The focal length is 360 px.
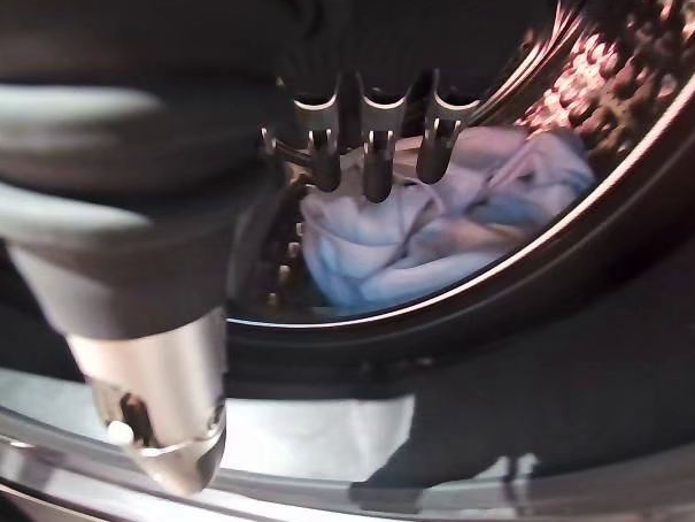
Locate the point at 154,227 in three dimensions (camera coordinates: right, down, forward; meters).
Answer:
(-0.027, -0.005, 0.050)

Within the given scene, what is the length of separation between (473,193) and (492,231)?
0.059m

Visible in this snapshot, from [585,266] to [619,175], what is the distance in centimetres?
4.2

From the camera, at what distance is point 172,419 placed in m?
0.070

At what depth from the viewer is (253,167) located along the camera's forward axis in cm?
6.0

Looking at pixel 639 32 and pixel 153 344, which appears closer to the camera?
pixel 153 344

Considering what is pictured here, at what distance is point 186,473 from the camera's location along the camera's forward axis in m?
0.079

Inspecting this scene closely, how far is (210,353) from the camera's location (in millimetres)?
71

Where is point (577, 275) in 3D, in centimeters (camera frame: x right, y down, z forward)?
(10.9, 0.7, 17.9)

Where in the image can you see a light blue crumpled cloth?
[440, 231]

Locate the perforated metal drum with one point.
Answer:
(638, 64)

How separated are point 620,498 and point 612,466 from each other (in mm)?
10

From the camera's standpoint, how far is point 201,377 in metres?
0.071

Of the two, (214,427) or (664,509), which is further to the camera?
(664,509)

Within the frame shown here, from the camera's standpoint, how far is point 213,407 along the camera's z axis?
0.252 ft

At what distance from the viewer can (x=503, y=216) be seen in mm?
319

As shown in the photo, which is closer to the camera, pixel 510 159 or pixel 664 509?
pixel 664 509

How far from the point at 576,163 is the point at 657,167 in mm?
175

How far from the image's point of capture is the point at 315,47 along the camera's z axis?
2.64 inches
